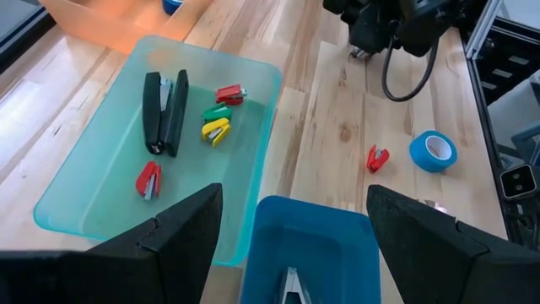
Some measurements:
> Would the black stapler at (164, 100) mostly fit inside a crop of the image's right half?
No
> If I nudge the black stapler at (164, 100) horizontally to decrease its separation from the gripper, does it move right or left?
Right
